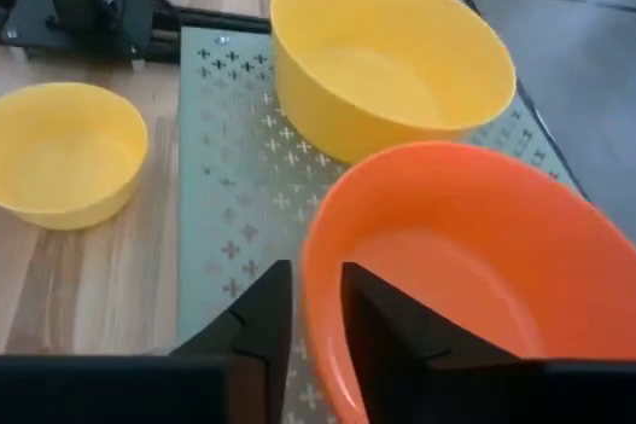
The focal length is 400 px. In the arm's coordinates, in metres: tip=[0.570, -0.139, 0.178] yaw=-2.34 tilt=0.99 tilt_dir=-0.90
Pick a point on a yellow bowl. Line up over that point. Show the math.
Yellow bowl: pixel (53, 151)
Where the gripper would land: (241, 397)
Gap right in the picture ≈ -0.163 m
Gap up in the picture ≈ 0.170 m
Picture right, in the arm's axes = (cos(yaw), sin(yaw)) = (cos(-2.34), sin(-2.34)) = (-0.696, -0.718)
Picture up, in the arm's axes = (-sin(yaw), cos(yaw)) = (0.718, -0.696)
Move = gap right × picture right + gap up × picture up = -0.163 × (-0.696, -0.718) + 0.170 × (0.718, -0.696) = (0.236, -0.001) m
Target = tip + move = (0.570, -0.139) + (0.236, -0.001) = (0.806, -0.140) m
Distance to move = √(0.236² + (-0.001)²) = 0.236 m
Lined up to begin with (within 0.02 m)? 0.236 ≥ 0.02, so no
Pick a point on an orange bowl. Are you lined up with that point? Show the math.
Orange bowl: pixel (450, 218)
Where the gripper would land: (241, 397)
Gap right in the picture ≈ 0.066 m
Gap up in the picture ≈ 0.045 m
Picture right, in the arm's axes = (cos(yaw), sin(yaw)) = (cos(-2.34), sin(-2.34)) = (-0.696, -0.718)
Picture up, in the arm's axes = (-sin(yaw), cos(yaw)) = (0.718, -0.696)
Move = gap right × picture right + gap up × picture up = 0.066 × (-0.696, -0.718) + 0.045 × (0.718, -0.696) = (-0.014, -0.079) m
Target = tip + move = (0.570, -0.139) + (-0.014, -0.079) = (0.556, -0.218) m
Distance to move = √((-0.014)² + (-0.079)²) = 0.080 m
Lined up (within 0.02 m)? 0.080 ≥ 0.02, so no
